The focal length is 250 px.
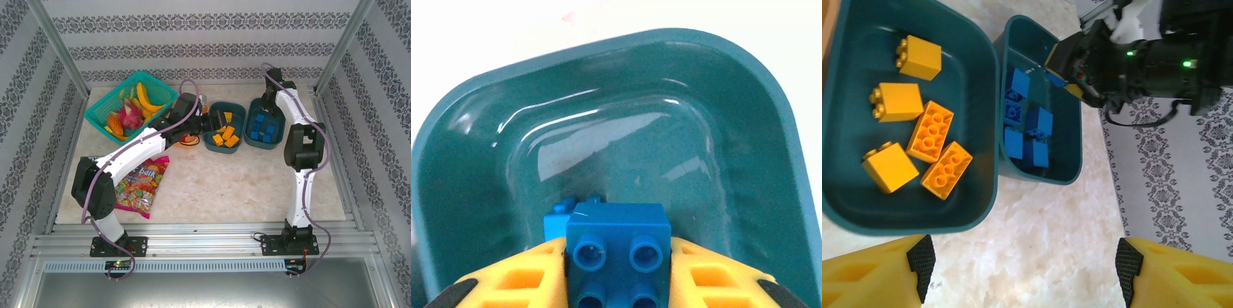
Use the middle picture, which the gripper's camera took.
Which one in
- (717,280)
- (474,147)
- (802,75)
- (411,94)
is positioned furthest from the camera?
(411,94)

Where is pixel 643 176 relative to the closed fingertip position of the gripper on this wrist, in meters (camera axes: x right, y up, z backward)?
(0.017, 0.022, -0.070)

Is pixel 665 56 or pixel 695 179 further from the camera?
pixel 695 179

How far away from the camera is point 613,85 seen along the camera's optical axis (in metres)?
0.140

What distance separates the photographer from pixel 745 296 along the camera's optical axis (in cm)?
5.6

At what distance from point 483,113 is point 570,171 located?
6.4cm

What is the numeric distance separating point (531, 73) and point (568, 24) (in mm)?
83

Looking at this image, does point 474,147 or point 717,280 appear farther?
point 474,147

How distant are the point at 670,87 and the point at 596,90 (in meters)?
0.043

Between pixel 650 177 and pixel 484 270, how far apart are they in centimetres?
11.3

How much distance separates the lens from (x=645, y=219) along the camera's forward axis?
78mm

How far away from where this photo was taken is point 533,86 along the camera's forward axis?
0.116 m

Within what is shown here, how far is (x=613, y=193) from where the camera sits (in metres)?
0.166

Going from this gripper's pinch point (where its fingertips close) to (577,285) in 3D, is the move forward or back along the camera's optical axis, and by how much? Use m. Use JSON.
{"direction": "back", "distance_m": 0.017}

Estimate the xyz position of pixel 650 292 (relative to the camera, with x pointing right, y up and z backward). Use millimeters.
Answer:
(10, -40, -75)

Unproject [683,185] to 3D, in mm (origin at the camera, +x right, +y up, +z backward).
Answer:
(42, -18, -162)

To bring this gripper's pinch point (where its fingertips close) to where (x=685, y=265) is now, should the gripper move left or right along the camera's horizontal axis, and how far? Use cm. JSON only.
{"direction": "right", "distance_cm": 1.8}

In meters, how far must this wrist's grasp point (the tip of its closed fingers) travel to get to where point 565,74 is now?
0.078

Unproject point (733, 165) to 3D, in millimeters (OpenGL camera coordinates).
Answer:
(67, -5, -144)

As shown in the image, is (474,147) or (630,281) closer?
(630,281)

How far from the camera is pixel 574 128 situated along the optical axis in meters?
0.164

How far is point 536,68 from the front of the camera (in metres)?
0.103

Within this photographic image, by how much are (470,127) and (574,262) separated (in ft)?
0.295

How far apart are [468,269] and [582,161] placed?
0.279 feet

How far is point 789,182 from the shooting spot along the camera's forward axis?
4.02 inches

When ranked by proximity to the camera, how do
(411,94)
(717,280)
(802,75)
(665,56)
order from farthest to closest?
(411,94) → (802,75) → (665,56) → (717,280)

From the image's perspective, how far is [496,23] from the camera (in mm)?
172
